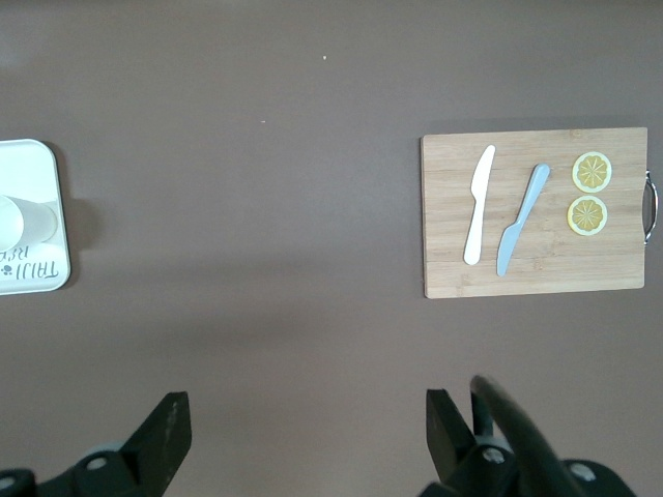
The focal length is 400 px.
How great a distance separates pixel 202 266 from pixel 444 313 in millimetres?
370

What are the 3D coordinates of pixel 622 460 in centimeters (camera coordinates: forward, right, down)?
(62.8, 45.5, 33.2)

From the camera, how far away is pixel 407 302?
60.4 cm

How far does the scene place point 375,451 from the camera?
0.620 m

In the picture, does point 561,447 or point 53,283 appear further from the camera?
point 561,447

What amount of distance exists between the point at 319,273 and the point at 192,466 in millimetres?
361

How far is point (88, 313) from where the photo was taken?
59.7cm

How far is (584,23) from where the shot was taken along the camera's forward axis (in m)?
0.578

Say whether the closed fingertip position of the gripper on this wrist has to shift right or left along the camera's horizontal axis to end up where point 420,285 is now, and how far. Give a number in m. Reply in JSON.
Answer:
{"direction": "right", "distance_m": 0.140}

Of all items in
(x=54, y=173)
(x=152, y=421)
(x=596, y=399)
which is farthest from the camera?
(x=596, y=399)

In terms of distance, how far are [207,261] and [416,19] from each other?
0.466 m

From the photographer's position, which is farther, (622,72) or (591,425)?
(591,425)

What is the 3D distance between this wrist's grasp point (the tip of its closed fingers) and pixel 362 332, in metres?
0.450

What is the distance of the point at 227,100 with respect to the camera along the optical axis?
57.8cm

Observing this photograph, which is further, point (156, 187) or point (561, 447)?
point (561, 447)

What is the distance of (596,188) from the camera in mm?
583

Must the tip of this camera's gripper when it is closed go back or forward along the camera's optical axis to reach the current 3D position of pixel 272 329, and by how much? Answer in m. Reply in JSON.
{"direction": "forward", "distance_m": 0.440}

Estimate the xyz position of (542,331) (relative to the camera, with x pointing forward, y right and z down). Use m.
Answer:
(0.611, 0.319, 0.125)

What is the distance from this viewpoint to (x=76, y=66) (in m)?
0.570

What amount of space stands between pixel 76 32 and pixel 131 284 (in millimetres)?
369

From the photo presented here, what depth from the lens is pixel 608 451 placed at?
62.7 cm

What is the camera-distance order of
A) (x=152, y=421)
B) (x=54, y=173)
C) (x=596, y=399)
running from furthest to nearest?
(x=596, y=399) → (x=54, y=173) → (x=152, y=421)

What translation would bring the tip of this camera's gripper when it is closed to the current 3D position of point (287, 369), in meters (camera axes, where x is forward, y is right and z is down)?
(0.445, -0.060, 0.121)

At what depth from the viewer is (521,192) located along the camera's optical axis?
1.908 ft

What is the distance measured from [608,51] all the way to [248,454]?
81.0 centimetres

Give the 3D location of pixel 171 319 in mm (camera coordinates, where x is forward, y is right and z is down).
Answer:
(600, -244, 104)

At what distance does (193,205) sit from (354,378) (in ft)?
1.164
